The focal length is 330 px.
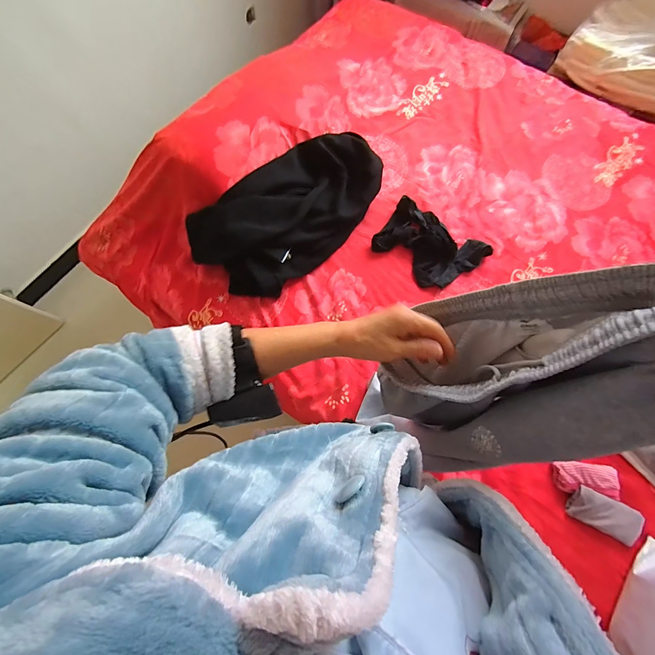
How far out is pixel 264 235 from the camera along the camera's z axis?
3.091 feet

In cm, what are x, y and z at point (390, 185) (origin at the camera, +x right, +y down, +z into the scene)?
(21.7, -48.7, 113.4)

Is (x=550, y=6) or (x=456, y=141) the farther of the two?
(x=550, y=6)

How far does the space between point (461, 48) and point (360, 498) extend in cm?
175.5

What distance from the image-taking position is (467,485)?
0.31 meters

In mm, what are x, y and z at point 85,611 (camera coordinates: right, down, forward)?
(-73, 86, 100)

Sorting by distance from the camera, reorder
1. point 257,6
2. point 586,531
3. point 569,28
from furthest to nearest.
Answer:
point 257,6, point 569,28, point 586,531

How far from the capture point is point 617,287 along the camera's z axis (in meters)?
0.26

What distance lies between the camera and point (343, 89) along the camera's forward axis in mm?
1201

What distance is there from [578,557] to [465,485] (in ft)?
2.47

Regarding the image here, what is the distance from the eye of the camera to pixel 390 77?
1.31 m

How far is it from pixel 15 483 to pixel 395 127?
54.64 inches

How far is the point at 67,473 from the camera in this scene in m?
0.18

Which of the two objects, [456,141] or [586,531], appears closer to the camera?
[586,531]

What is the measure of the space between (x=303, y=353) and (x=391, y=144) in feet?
3.62

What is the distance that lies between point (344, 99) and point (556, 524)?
1.46 metres

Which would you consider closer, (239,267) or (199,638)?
(199,638)

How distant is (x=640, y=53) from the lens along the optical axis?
3.927ft

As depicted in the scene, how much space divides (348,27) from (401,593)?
5.992 feet

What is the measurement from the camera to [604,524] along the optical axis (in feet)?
2.56

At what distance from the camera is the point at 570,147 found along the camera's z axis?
1165 mm

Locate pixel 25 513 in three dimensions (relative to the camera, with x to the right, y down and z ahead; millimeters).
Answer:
(-138, 85, 151)

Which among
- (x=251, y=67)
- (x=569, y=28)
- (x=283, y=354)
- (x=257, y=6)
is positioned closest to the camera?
(x=283, y=354)
